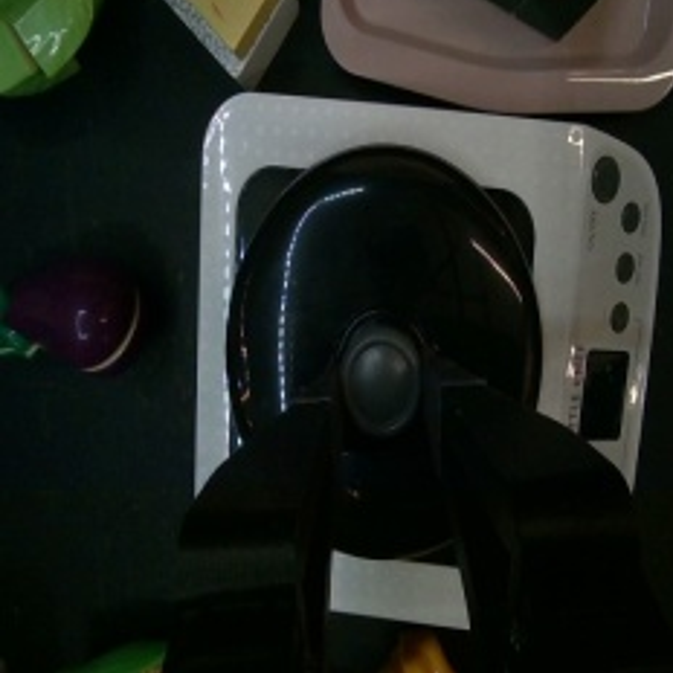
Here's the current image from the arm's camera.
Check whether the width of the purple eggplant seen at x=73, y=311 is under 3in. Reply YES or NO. YES
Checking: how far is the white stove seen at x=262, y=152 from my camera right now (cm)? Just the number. 17.0
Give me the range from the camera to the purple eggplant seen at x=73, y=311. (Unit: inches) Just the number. 6.9
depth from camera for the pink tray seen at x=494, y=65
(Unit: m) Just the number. 0.190
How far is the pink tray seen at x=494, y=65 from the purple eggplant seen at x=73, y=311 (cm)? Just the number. 18.4
